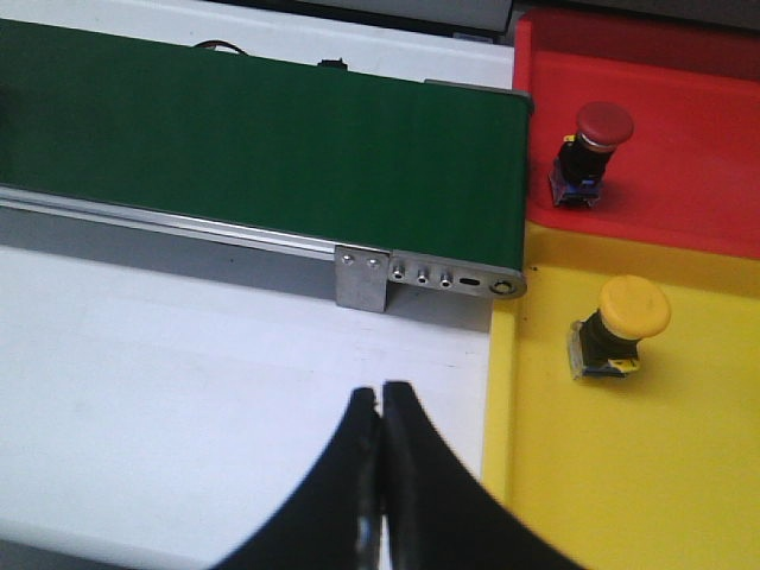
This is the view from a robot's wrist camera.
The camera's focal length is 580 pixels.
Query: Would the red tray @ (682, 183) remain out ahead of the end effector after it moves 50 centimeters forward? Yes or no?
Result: No
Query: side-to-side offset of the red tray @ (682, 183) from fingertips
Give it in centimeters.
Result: 23.8 centimeters right
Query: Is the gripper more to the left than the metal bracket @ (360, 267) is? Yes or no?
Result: No
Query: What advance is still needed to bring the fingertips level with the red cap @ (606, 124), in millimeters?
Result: 303 millimeters
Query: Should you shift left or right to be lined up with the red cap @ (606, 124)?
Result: Right
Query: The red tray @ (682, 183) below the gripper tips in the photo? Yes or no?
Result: No
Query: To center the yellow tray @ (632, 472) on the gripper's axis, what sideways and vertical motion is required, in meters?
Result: 0.145 meters right / 0.159 meters down
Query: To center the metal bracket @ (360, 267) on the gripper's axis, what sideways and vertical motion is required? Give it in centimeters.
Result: 1.4 centimeters left / 5.2 centimeters down
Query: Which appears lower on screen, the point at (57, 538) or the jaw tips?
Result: The point at (57, 538)
